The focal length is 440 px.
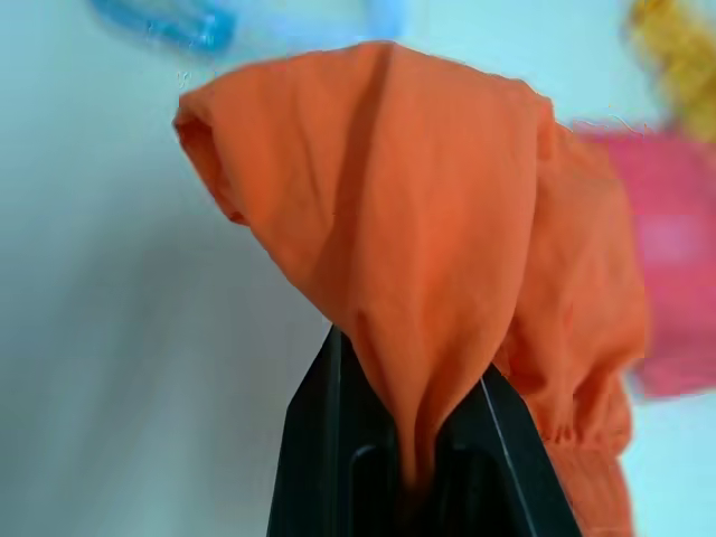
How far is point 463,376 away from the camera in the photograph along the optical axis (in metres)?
0.060

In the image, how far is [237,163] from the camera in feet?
0.231

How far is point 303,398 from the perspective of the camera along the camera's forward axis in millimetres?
61

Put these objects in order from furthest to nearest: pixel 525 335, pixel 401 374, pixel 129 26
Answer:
pixel 129 26 → pixel 525 335 → pixel 401 374

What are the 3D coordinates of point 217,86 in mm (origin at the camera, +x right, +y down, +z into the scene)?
(-23, -31, 75)

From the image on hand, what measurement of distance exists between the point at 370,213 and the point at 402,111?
0.069 ft

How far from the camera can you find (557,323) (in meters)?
0.096

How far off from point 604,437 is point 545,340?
0.123 feet

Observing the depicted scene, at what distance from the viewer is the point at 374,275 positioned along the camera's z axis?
0.062 metres

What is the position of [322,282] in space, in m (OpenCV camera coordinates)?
(-0.004, 0.002, 0.067)

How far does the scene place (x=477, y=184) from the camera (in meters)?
0.072

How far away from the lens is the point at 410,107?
75 millimetres

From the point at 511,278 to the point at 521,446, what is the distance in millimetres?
24

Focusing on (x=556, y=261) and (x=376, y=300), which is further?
(x=556, y=261)

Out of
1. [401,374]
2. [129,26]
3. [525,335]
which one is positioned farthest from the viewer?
[129,26]

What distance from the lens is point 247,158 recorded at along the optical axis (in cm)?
7.1

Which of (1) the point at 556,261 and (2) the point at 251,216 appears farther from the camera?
(1) the point at 556,261

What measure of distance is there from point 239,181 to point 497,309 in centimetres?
4.4

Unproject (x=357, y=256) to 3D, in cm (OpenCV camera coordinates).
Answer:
(0.1, -0.1, 6.3)

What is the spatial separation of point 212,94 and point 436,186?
0.040 metres

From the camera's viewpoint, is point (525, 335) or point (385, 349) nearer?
point (385, 349)

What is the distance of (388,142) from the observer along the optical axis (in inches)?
2.76

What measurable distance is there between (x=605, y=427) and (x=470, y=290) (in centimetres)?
7.3
